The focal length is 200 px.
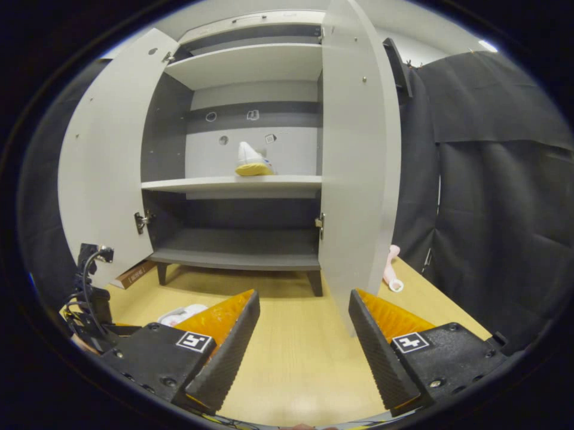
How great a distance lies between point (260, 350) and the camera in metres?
0.261

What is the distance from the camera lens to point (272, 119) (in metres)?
0.600

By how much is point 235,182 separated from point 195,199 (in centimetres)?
33.3

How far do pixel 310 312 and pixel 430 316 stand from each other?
292 millimetres

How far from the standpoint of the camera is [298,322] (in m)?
0.340

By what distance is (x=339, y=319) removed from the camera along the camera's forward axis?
1.109ft

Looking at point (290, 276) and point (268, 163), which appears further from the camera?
point (290, 276)

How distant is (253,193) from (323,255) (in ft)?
1.192

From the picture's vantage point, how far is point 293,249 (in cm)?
44.8

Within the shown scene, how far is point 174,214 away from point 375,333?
2.060 ft

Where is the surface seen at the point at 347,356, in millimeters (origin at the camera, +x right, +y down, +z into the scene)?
(98, 282, 233)

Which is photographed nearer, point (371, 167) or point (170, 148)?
point (371, 167)

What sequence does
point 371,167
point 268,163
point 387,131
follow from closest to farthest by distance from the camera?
point 387,131 < point 371,167 < point 268,163

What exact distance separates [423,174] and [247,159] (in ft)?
3.043

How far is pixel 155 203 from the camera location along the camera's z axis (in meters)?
0.442

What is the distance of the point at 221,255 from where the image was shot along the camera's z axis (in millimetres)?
414

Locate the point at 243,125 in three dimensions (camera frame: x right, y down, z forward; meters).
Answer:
(-0.161, -0.361, 0.606)

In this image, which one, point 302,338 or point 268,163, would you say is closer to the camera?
point 302,338

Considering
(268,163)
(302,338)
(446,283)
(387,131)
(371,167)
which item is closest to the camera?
(387,131)

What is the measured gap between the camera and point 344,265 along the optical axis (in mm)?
213

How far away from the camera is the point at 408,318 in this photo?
80 mm

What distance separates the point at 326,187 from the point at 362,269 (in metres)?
0.199

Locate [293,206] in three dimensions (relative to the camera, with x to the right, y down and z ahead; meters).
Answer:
(0.020, -0.032, 0.622)
